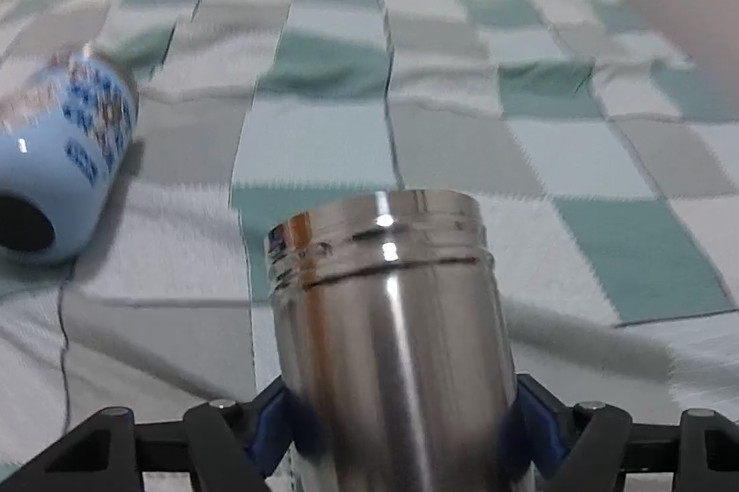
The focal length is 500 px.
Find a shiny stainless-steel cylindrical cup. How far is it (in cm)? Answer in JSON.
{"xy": [393, 361], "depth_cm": 10.4}
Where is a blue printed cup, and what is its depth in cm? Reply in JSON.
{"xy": [55, 158], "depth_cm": 18.0}
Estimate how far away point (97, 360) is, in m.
0.183
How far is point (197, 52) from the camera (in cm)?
36.3
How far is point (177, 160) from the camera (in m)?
0.280
